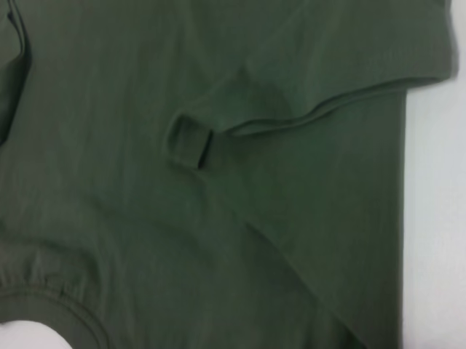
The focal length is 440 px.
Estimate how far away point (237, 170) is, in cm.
25.4
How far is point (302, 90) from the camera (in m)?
0.234
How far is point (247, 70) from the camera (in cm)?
26.0
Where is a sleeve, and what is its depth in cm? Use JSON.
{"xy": [338, 52], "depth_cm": 22.4}
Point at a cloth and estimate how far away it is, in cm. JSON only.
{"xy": [182, 211], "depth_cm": 27.2}
